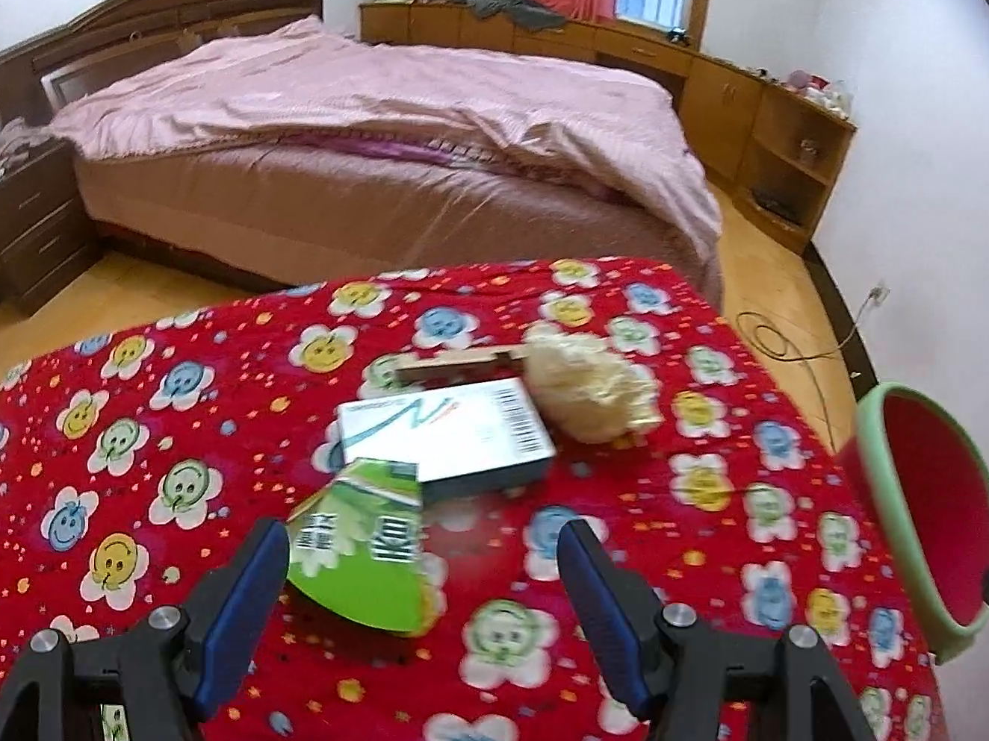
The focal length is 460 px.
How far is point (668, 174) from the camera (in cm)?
59.1
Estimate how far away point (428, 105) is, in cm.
73.9
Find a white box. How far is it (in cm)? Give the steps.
Position in the image: (445, 434)
Endpoints: (341, 460), (545, 427)
Apparent size = sqrt((545 - 341)^2 + (460 - 427)^2) = 207 px
Actual size: about 9.1 cm
Depth = focal length * actual size / apparent size = 460 * 9.1 / 207 = 20.2 cm
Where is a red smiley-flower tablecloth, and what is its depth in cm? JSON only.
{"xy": [135, 479], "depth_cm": 19.8}
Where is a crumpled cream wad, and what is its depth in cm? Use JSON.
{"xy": [587, 386], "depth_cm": 19.6}
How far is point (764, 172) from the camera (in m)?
1.78
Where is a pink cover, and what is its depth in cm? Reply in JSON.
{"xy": [397, 113], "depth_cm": 75.7}
